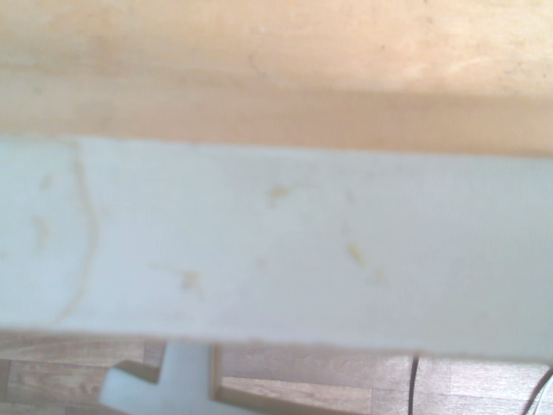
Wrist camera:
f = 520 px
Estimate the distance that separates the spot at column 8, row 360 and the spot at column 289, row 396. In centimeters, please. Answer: 47.0 cm
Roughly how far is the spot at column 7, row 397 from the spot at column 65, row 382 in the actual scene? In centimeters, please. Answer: 10.0 cm
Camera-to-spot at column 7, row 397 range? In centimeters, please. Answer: 86.9 cm
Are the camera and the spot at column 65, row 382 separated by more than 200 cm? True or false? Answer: false
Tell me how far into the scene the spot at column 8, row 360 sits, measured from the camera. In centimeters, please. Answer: 87.7 cm
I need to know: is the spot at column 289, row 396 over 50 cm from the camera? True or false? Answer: true
